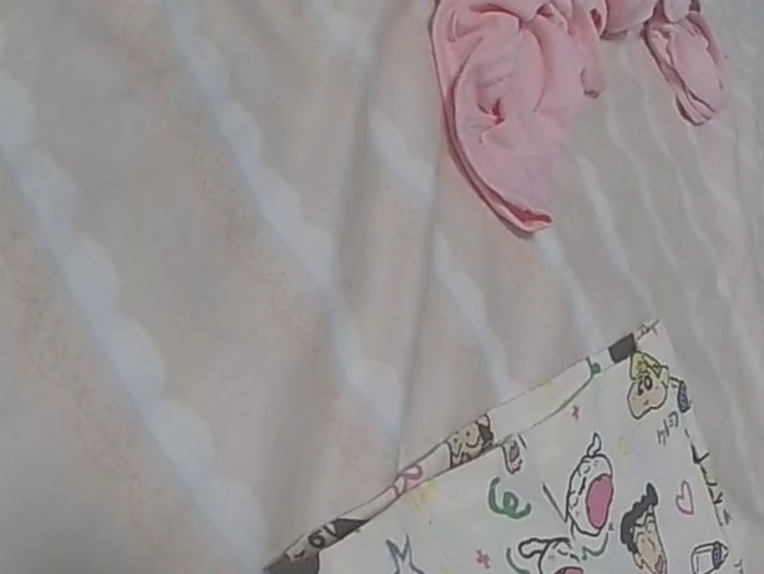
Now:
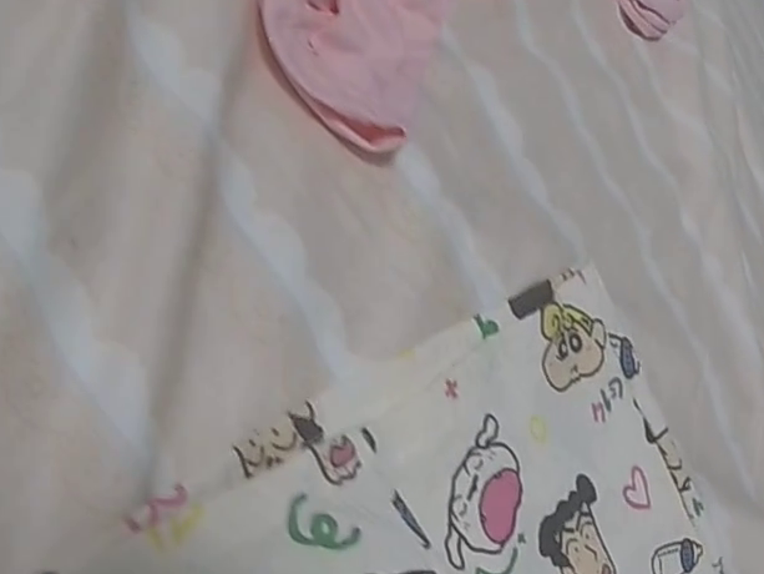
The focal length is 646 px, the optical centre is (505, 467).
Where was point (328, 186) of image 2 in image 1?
[495, 255]
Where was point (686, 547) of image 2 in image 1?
[716, 548]
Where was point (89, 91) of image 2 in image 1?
[352, 170]
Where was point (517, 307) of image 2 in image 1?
[613, 353]
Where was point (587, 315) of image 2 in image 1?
[657, 361]
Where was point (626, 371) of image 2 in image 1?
[680, 406]
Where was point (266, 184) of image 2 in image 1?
[459, 251]
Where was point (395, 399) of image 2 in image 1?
[539, 417]
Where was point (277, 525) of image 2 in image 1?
[482, 498]
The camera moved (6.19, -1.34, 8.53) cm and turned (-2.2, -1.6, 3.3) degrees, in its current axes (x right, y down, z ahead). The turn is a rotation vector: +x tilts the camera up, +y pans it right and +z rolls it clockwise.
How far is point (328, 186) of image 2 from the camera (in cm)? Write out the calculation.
Match in image 1: (495, 255)
Lens distortion: too large to triangulate
Depth by eye ≈ 22.0 cm
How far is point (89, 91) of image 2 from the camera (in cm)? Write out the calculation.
Match in image 1: (352, 170)
Lens distortion: too large to triangulate
Depth by eye ≈ 15.5 cm
